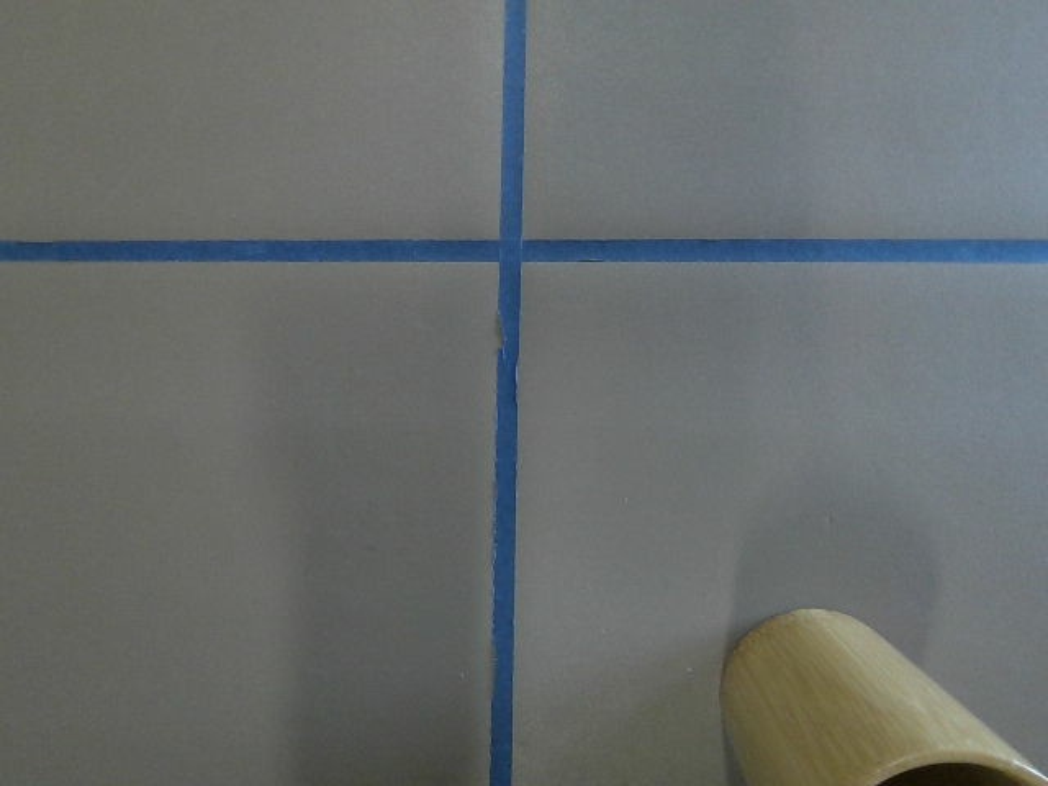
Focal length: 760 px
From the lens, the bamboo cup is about 260 millimeters away.
